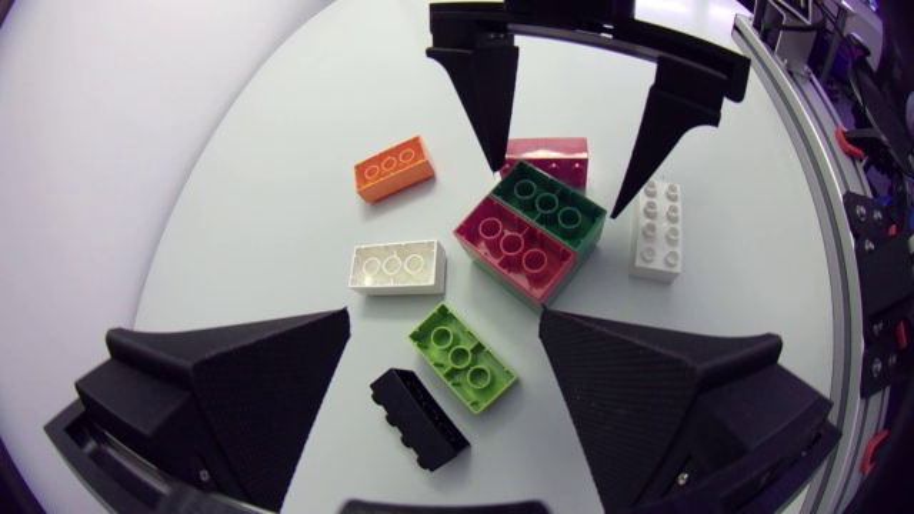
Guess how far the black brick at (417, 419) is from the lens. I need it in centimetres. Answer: Approximately 15.4 centimetres.
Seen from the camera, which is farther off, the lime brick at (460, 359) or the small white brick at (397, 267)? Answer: The small white brick lies farther out.
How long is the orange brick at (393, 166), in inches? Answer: Somewhere around 2.6 inches.
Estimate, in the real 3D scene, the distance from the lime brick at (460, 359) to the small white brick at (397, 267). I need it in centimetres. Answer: approx 7.4 centimetres
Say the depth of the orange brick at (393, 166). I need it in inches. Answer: Estimated at 10.0 inches.
